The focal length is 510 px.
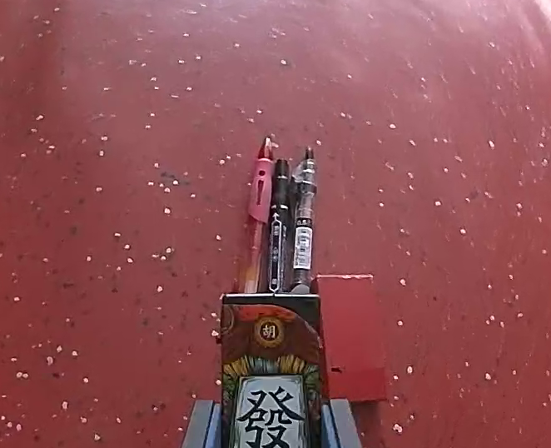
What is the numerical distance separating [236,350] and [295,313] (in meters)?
0.02

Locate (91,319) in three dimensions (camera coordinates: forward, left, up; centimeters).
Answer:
(23.9, 9.1, -4.6)

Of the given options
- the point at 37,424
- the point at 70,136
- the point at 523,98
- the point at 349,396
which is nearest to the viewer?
the point at 37,424

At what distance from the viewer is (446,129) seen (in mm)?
349

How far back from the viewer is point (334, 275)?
280 millimetres

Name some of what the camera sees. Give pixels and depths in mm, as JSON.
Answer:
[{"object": "red box", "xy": [352, 337], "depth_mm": 264}, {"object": "mahjong-print card box", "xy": [270, 429], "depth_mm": 112}, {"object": "red table", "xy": [131, 54], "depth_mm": 310}]

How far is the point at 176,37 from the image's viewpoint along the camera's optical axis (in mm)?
324

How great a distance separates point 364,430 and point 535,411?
0.12 meters

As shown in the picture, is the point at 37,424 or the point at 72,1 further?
the point at 72,1

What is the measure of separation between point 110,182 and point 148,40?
0.363 feet

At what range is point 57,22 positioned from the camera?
30.9 cm

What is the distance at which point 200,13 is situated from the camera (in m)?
0.34

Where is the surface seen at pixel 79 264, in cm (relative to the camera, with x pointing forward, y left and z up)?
(24.8, 10.0, -1.9)

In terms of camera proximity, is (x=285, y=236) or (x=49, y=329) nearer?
(x=49, y=329)

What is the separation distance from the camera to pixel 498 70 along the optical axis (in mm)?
399

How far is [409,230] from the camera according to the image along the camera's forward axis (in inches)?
12.04

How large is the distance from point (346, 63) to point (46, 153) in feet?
0.69

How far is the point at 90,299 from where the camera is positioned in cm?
24.2
